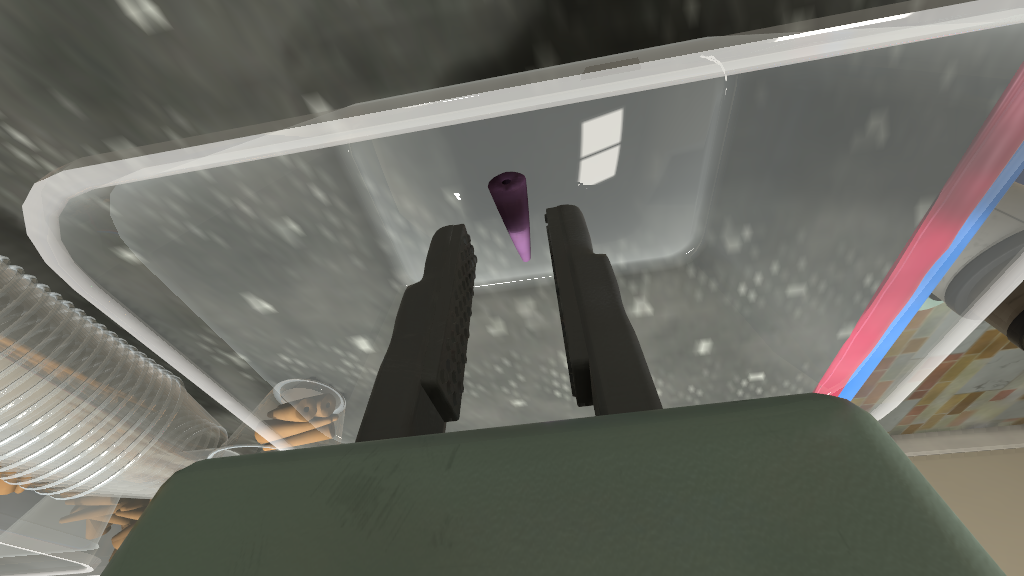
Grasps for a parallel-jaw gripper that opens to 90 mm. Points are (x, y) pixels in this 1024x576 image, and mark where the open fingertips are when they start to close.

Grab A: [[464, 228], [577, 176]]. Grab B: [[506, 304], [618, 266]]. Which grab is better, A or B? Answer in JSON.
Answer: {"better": "A", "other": "misses"}

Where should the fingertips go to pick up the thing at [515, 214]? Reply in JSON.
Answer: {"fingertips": [[480, 228], [563, 200]]}

